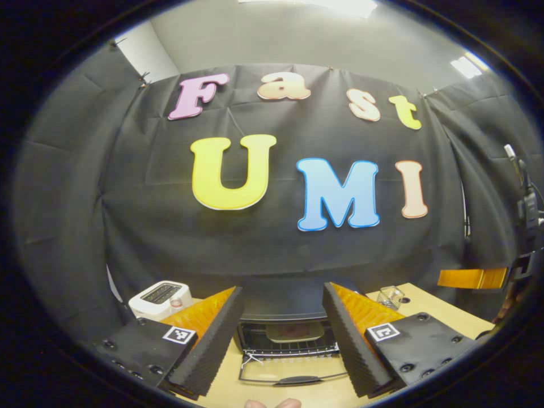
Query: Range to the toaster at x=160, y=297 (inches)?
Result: 16.3 inches.
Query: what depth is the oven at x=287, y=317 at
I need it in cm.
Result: 32.6 centimetres.
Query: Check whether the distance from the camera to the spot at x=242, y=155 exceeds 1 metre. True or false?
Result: False.
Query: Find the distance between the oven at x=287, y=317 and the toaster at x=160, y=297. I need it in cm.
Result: 39.7 centimetres.
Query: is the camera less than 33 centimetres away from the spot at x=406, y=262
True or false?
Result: False.
